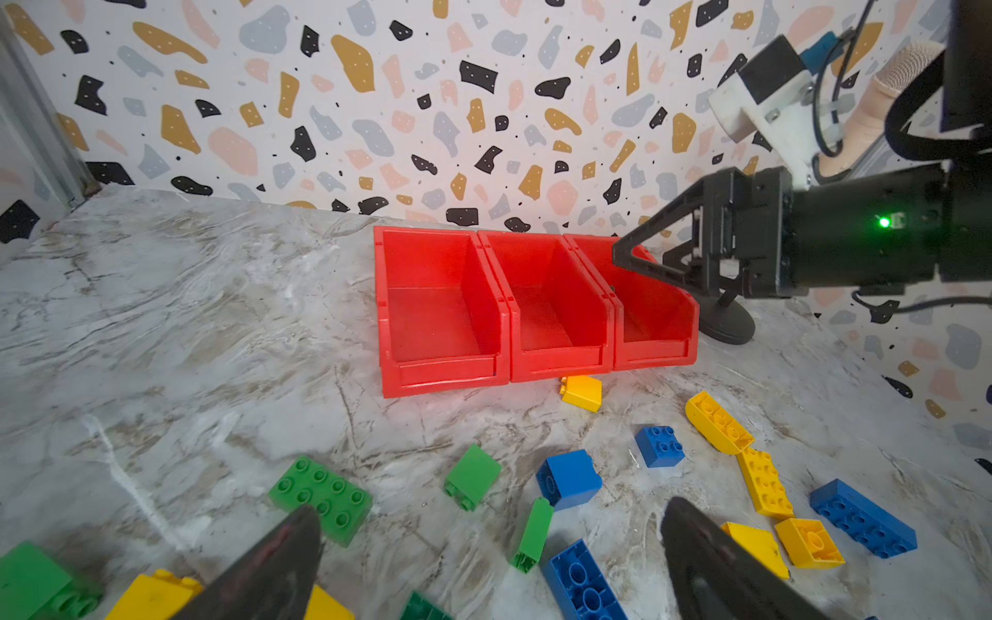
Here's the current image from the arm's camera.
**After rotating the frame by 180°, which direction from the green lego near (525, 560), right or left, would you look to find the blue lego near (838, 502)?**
left

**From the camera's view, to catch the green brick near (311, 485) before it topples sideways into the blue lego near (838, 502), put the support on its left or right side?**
right

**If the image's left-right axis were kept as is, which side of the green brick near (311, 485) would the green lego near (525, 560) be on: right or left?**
right

